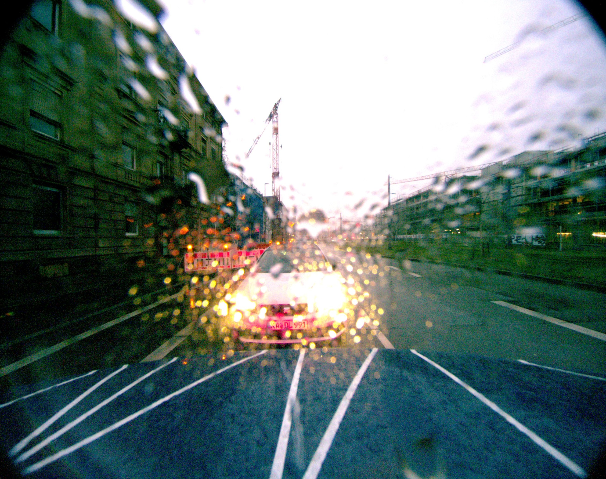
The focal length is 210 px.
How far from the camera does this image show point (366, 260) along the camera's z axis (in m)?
14.6

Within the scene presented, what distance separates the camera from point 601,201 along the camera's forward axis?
32599 millimetres

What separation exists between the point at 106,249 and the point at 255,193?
80.6 feet

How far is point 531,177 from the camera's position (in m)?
44.8

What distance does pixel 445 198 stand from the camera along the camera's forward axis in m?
68.6

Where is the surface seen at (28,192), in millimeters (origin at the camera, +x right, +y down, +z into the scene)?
(-9467, -1694, 7308)

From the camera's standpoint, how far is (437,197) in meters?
73.1

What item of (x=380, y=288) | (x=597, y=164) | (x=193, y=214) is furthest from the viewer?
(x=597, y=164)

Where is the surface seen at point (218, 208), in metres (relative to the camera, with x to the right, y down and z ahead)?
(-9.34, -3.60, 23.12)

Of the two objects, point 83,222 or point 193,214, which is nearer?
point 83,222

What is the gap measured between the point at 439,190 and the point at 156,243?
85.2m

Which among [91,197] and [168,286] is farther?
[91,197]

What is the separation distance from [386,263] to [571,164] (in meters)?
50.2

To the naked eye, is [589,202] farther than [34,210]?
Yes

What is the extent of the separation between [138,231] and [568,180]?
216 feet

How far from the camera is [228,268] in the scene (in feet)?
36.2

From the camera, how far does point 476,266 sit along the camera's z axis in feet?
34.4

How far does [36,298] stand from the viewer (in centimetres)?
593

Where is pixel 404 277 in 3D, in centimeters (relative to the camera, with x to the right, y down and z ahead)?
(392, 139, 828)

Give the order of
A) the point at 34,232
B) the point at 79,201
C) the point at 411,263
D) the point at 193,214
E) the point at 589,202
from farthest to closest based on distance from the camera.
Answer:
the point at 589,202 → the point at 193,214 → the point at 411,263 → the point at 79,201 → the point at 34,232

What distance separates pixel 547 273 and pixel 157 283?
622 inches

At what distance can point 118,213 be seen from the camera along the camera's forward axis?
1067cm

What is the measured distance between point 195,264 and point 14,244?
547 cm
